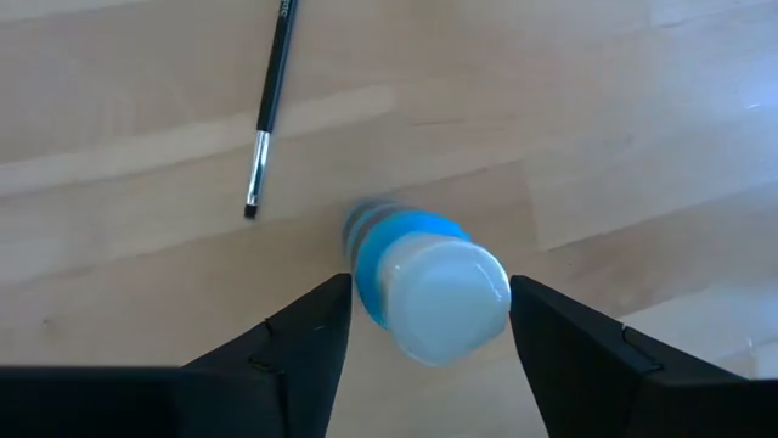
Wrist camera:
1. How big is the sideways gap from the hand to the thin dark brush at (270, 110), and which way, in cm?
My estimate is 6.0cm left.
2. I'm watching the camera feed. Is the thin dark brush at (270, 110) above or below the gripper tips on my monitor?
The thin dark brush at (270, 110) appears above the gripper tips in the image.
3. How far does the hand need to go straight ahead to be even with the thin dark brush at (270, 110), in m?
Approximately 0.069m.
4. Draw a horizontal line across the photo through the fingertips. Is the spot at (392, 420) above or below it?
The spot at (392, 420) appears below the fingertips in the photo.
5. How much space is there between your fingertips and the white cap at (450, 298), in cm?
I'd put it at 3.0cm.
